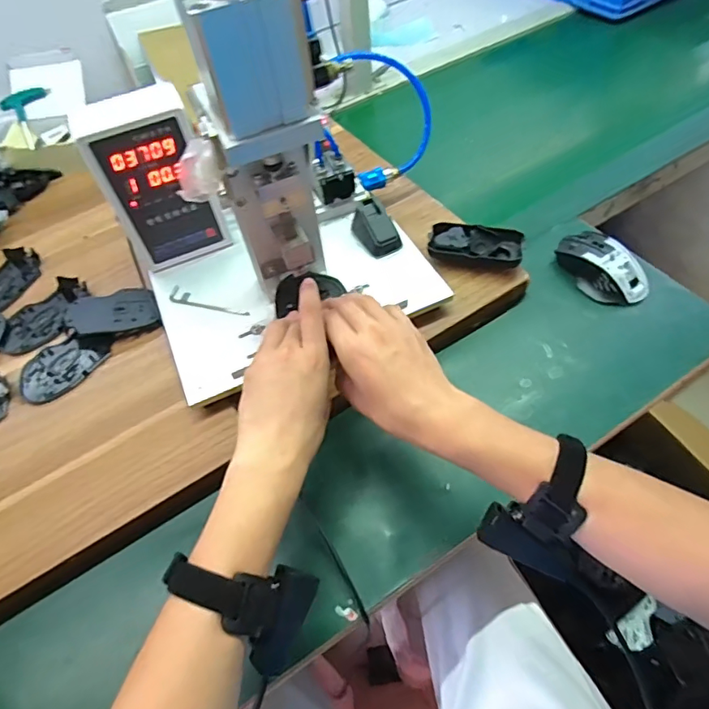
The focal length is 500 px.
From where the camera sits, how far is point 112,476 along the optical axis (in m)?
0.49

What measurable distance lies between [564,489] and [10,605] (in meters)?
0.48

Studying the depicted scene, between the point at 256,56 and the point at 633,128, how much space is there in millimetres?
1202

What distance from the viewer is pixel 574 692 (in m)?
0.49

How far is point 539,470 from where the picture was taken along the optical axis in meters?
0.36

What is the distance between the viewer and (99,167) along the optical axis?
1.645 ft

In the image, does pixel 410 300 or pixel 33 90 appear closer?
pixel 410 300

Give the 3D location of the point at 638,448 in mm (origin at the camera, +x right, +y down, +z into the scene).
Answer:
(486, 160, 864)

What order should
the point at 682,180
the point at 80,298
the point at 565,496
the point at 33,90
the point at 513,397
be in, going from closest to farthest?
the point at 565,496, the point at 513,397, the point at 80,298, the point at 33,90, the point at 682,180

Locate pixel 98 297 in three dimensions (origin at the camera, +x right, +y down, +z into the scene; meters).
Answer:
(-0.309, -0.069, 0.609)

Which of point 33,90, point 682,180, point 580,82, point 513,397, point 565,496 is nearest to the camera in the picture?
point 565,496

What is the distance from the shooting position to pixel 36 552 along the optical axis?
0.46 m

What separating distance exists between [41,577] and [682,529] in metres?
0.52

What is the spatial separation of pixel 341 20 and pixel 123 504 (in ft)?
2.61

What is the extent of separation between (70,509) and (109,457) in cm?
5.7

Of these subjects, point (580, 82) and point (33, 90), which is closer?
point (33, 90)

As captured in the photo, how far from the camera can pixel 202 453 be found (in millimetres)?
506

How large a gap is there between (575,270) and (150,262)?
51.2cm

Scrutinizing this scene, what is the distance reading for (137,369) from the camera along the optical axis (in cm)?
57.1

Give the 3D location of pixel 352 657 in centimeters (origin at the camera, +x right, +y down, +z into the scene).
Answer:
(-0.4, 61.9, 103.1)

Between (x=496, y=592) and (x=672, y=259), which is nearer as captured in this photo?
(x=496, y=592)

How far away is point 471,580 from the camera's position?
0.55 metres

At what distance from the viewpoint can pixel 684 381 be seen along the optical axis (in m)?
0.52
